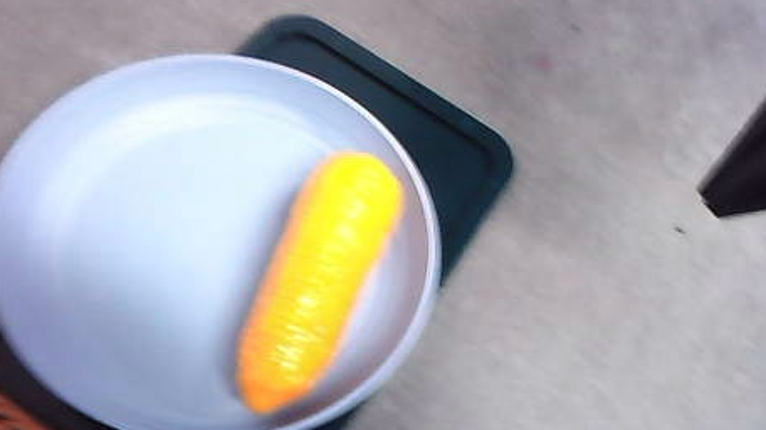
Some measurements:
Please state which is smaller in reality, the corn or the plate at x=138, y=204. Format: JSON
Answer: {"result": "corn"}
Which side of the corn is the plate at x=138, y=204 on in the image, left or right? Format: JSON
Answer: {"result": "left"}
